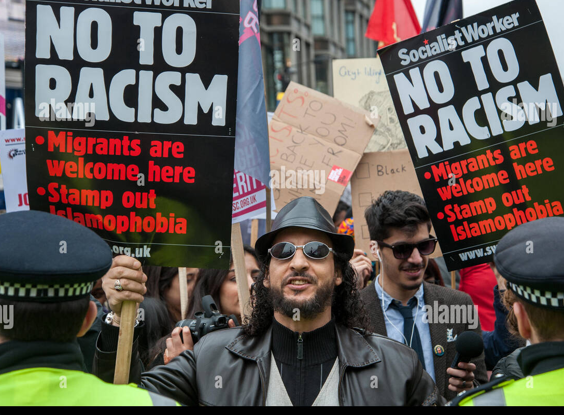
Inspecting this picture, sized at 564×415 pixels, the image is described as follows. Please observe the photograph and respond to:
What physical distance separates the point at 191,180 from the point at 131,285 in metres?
0.56

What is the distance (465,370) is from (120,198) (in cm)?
171

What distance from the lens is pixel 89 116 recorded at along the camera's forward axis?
3.10 metres

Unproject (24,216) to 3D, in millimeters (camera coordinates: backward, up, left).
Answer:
(-2044, -26, 778)

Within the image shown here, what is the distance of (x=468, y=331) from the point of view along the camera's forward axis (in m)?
2.74

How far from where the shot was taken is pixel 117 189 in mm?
3092

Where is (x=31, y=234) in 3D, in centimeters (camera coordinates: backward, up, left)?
(-197, -8, 73)

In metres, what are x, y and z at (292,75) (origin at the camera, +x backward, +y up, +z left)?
(-41.18, 8.08, -0.62)

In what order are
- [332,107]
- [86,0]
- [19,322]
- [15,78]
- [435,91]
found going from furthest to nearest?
[15,78] > [332,107] > [435,91] > [86,0] > [19,322]

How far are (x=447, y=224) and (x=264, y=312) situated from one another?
119 cm

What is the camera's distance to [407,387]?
263cm

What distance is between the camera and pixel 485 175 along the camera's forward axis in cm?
355

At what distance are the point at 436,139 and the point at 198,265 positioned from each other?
150 cm

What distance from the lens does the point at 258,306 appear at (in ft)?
9.94

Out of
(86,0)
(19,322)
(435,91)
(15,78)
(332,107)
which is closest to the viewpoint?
(19,322)

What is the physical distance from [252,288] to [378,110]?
3607 mm

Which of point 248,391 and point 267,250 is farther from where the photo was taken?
point 267,250

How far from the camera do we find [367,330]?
3.03m

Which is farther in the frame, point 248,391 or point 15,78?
point 15,78

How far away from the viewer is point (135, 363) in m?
3.09

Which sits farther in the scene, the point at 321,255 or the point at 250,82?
the point at 250,82

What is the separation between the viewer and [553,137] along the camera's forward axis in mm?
3433

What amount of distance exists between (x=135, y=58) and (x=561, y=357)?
7.43ft
